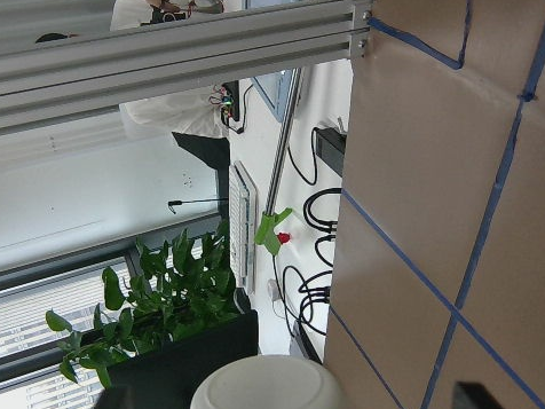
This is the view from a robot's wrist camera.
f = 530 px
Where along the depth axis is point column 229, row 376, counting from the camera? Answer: 19.1 centimetres.
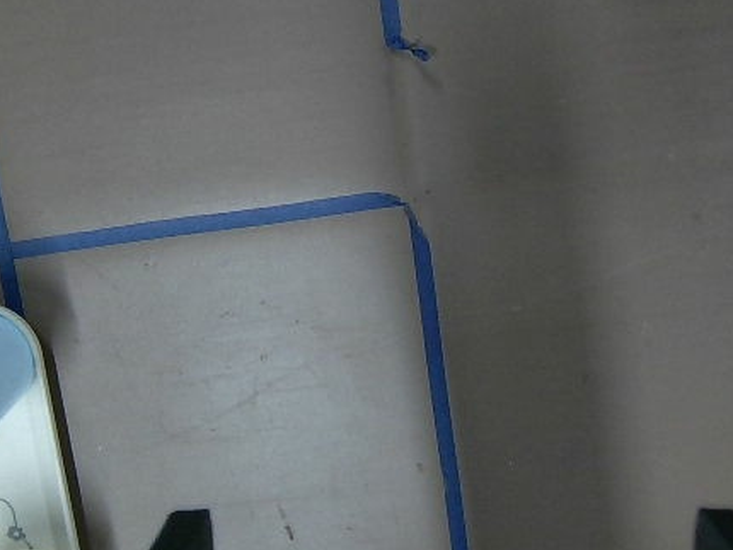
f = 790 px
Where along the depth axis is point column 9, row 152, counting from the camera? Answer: 45.8 centimetres.
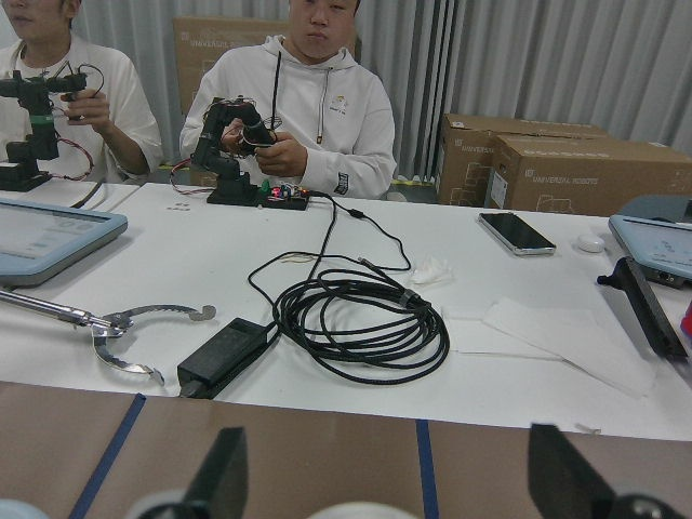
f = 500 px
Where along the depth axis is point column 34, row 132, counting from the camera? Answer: 97.8 centimetres.
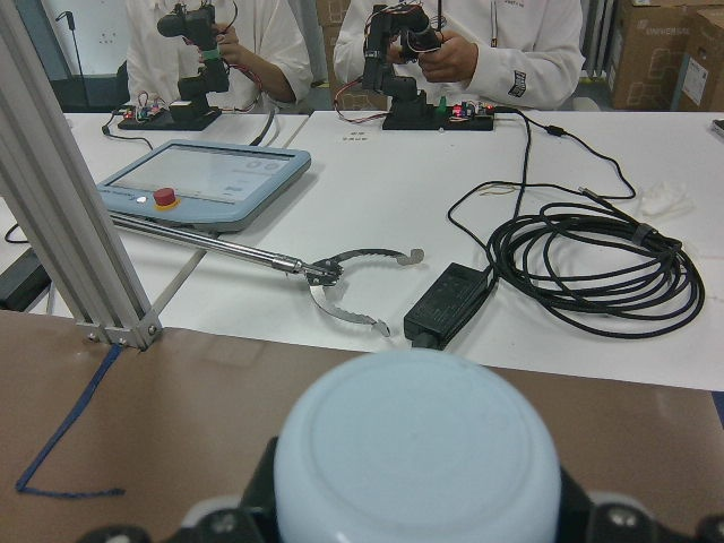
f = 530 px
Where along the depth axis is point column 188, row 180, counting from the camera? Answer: 80.7 centimetres.
